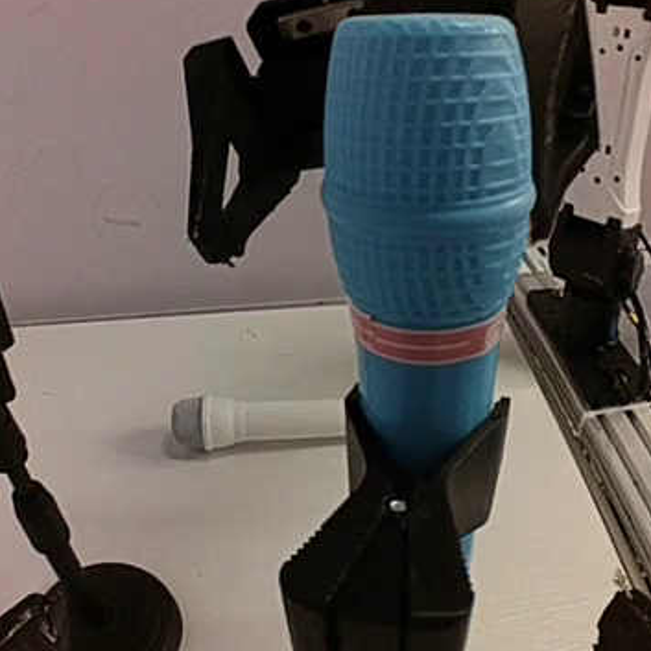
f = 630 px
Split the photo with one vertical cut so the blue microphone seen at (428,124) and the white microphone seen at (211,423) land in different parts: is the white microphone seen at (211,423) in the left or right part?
left

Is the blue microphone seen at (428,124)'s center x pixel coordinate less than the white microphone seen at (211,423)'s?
no

